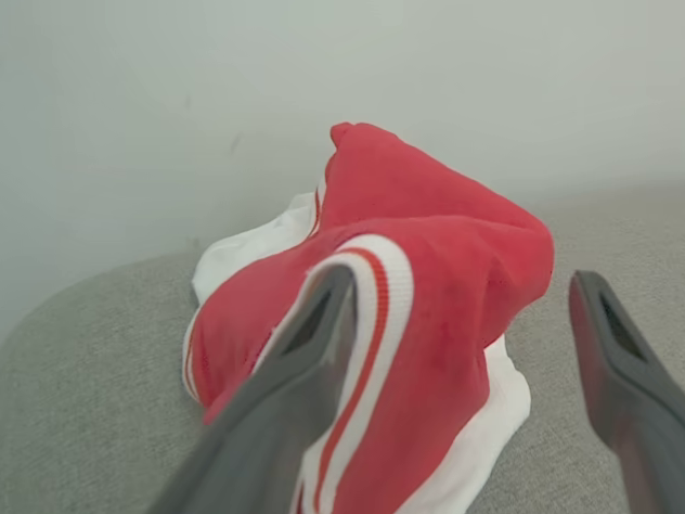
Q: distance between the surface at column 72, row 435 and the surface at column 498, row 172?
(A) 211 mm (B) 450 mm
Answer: B
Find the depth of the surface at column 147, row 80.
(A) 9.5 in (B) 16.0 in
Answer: B
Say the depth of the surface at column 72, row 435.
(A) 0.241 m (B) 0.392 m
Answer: A
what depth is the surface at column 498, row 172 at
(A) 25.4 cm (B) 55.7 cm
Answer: B
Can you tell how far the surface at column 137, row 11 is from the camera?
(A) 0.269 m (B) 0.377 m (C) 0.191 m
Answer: B
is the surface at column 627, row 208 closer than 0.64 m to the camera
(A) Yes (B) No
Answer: A
